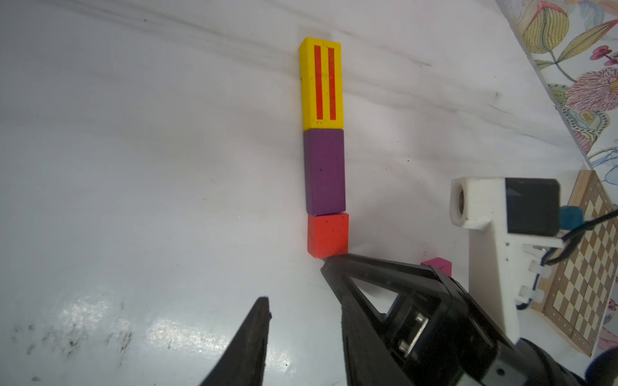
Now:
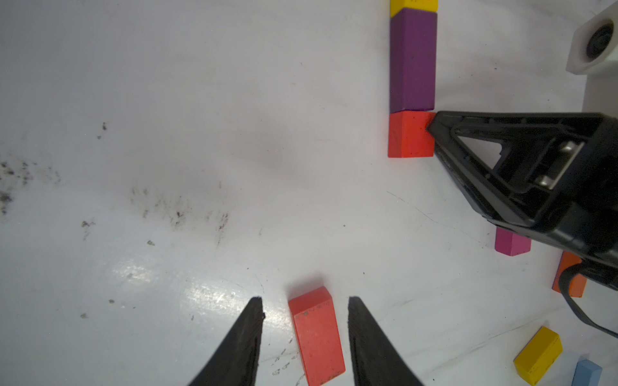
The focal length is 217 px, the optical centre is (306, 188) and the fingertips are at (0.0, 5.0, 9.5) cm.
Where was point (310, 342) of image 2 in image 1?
out of view
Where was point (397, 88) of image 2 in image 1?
[310, 194]
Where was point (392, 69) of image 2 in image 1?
[306, 175]
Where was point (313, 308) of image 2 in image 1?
out of view
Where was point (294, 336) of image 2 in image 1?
out of view
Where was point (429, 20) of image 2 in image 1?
[336, 136]
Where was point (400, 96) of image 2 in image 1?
[312, 203]
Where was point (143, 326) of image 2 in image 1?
out of view
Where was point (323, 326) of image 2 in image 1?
out of view
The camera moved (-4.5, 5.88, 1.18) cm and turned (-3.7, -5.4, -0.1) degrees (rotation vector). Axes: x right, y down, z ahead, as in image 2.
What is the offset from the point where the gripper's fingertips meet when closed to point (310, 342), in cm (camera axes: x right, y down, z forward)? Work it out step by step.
In image 1: out of view, so can't triangulate
Depth by eye: about 14.7 cm
Right of the camera: about 0.3 cm
Down from the camera: about 9.9 cm
From the fingertips = (right, down, depth) - fingertips = (0.3, 9.9, 14.7) - (0.0, 5.0, 9.5) = (0.3, 4.9, 5.2) cm
Between the fingers? no
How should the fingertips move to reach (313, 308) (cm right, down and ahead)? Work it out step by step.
In image 1: out of view, so can't triangulate
Depth by eye: about 14.6 cm
Right of the camera: about 0.5 cm
Down from the camera: about 7.6 cm
From the fingertips = (right, down, depth) - fingertips = (0.5, 7.6, 14.6) - (0.0, 5.0, 9.5) = (0.5, 2.6, 5.1) cm
Between the fingers? no
